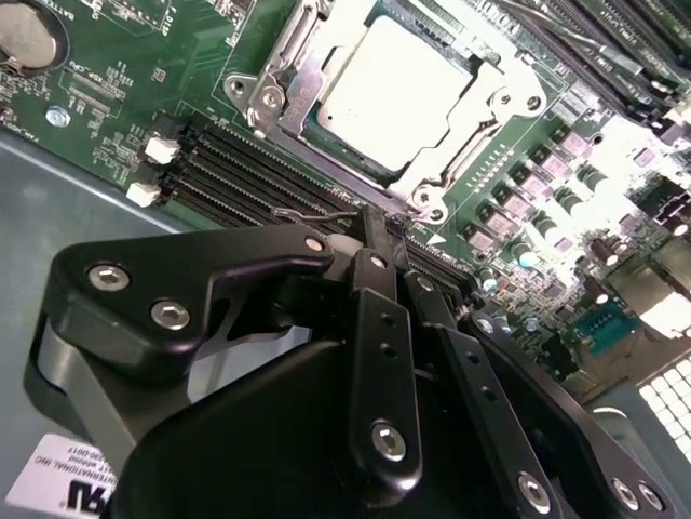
Euclidean distance point 577,105 to the cpu seen at 398,89 (millimeters): 69
nearer item, point 323,239 vs the cpu seen at 398,89: point 323,239
point 261,18 camera range (millimeters): 142
camera range to point 577,105 (millimeters): 158
farther one between point 438,483 and point 517,98: point 517,98
depth gap point 191,89 vs point 408,443 (millimeters): 89
